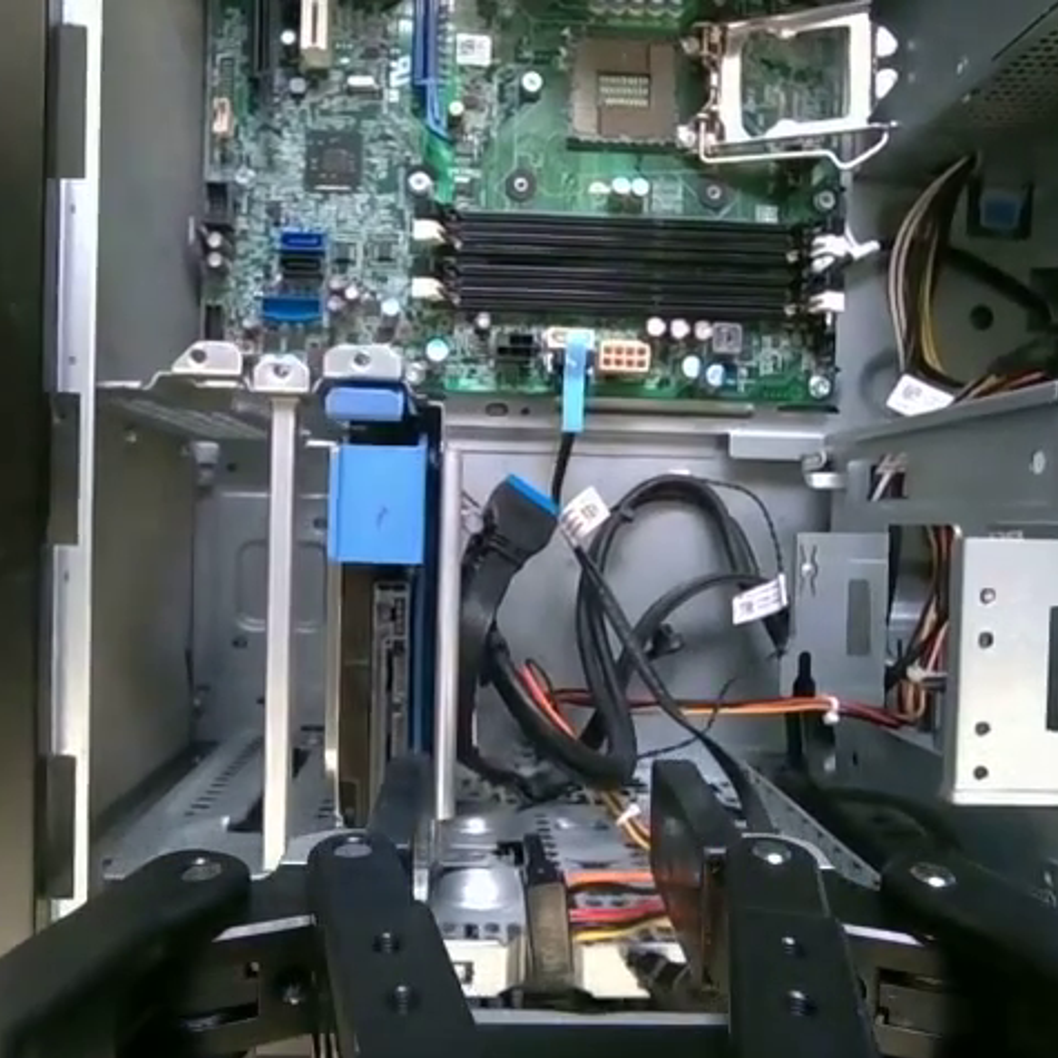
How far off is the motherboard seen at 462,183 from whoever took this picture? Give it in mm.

337 mm

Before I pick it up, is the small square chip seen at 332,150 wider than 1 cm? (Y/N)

Y

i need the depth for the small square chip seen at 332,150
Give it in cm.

33.4 cm

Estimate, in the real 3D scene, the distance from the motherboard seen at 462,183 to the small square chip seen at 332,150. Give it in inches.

2.0 in

